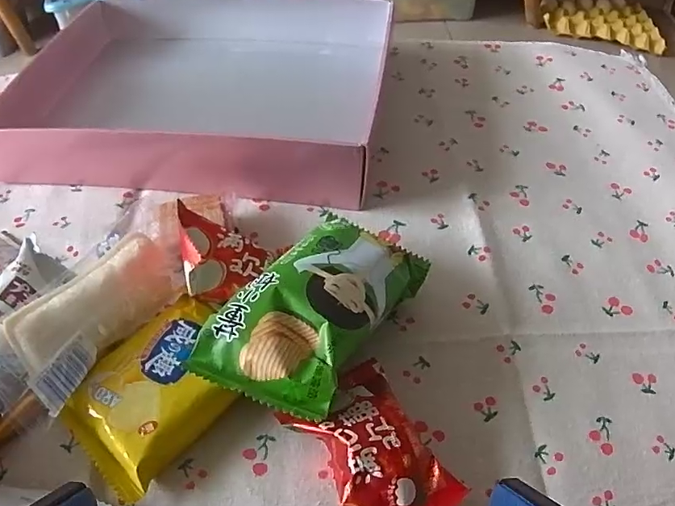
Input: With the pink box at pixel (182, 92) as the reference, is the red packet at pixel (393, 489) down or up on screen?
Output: down
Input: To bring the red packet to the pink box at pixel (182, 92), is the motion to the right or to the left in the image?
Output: left
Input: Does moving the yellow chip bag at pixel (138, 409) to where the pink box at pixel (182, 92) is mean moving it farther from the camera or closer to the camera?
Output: farther
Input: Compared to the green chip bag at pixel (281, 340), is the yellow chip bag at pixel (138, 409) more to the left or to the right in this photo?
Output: left
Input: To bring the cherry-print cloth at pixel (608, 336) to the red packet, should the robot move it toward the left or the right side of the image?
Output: left
